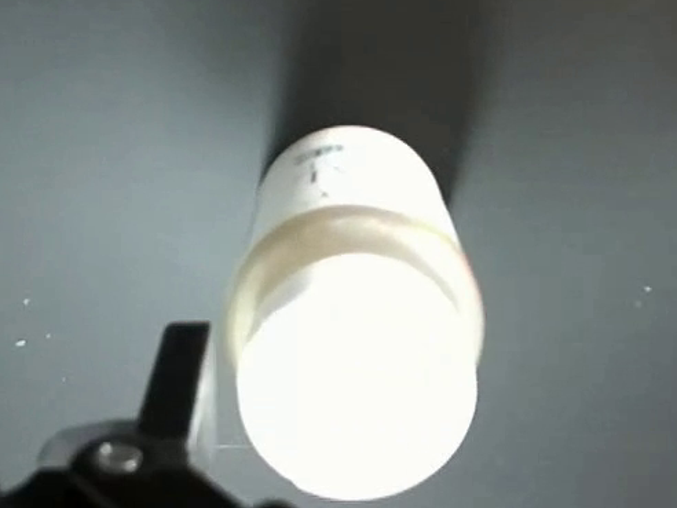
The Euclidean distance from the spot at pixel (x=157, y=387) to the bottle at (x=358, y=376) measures 1.8 in.
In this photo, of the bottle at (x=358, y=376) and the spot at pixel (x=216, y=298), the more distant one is the spot at pixel (x=216, y=298).
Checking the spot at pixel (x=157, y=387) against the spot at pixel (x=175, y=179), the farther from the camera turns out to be the spot at pixel (x=175, y=179).
